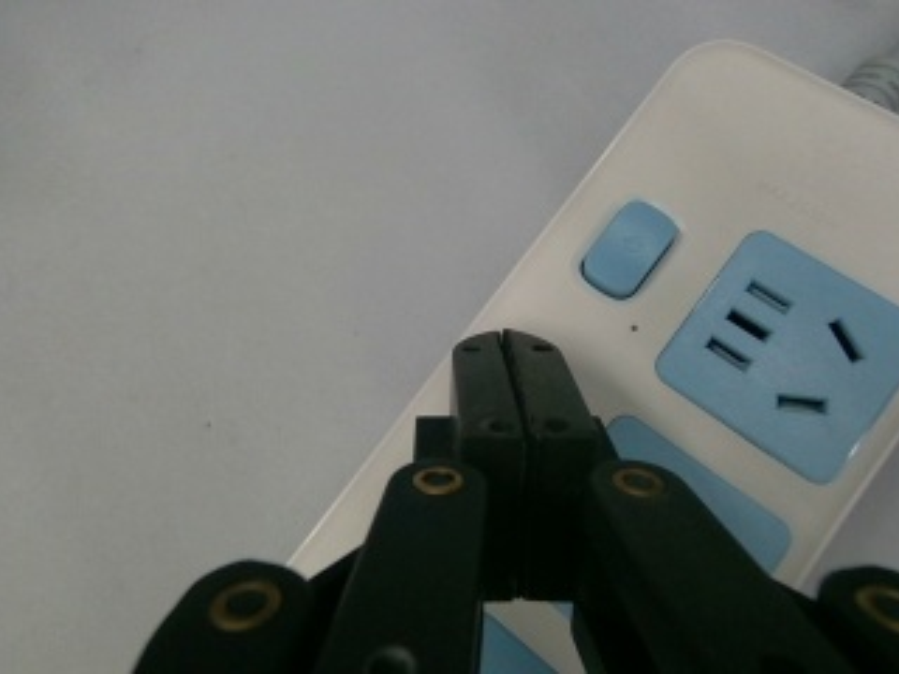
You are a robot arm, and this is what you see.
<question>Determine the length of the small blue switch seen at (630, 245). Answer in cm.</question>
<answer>1.8</answer>
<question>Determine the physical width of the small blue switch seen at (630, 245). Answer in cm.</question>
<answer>1.1</answer>
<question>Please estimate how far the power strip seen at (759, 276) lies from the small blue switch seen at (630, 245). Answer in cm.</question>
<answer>2.3</answer>
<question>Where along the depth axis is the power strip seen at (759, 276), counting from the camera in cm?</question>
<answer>10.8</answer>
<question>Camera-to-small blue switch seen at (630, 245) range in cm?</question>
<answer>11.2</answer>
